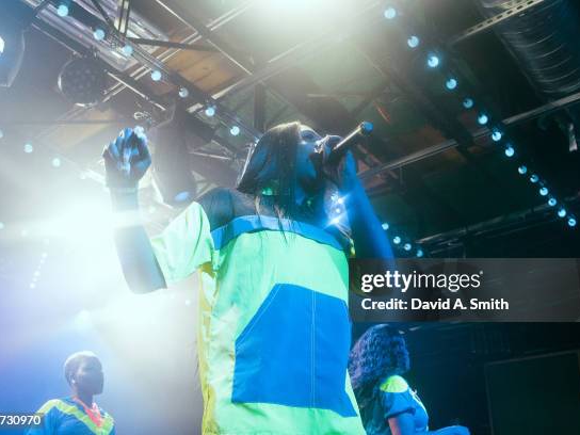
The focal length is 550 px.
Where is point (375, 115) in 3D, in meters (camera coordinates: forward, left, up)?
(6.49, -1.02, 1.21)

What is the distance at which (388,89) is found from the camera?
6.10 metres

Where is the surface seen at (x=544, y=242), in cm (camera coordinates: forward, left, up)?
(747, -347, -34)

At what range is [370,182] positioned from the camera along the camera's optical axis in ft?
24.5

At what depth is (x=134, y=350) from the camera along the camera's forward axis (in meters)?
9.02

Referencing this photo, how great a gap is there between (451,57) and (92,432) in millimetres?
4458

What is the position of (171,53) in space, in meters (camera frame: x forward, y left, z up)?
(5.37, 1.17, 1.60)

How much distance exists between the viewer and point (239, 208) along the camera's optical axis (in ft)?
4.05

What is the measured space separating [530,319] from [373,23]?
5.22 m

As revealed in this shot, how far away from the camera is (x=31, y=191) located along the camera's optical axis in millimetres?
6976

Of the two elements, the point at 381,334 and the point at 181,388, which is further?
the point at 181,388

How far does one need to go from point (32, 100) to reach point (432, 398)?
7.22 m

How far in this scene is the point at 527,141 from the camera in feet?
21.2

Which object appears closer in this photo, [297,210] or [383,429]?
[297,210]

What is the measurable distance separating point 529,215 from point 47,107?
235 inches

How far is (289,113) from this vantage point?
643cm

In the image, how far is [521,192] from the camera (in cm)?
739

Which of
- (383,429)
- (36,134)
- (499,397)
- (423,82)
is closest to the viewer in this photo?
(383,429)

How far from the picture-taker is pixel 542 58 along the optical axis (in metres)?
4.23

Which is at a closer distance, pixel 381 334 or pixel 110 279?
pixel 381 334

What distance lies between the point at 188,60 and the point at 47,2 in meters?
1.41

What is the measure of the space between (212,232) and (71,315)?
25.9 ft

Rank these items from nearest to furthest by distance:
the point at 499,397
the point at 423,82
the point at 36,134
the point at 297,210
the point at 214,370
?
1. the point at 214,370
2. the point at 297,210
3. the point at 423,82
4. the point at 36,134
5. the point at 499,397
